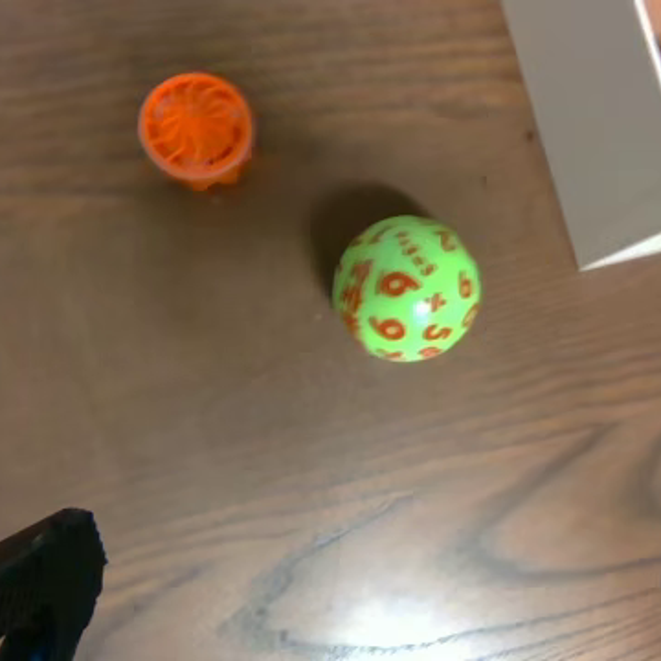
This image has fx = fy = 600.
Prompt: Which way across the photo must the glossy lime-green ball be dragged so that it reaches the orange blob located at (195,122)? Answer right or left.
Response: left

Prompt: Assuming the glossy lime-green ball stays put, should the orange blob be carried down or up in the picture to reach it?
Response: down

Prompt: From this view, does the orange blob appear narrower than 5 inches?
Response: yes

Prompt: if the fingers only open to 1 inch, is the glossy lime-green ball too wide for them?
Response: yes

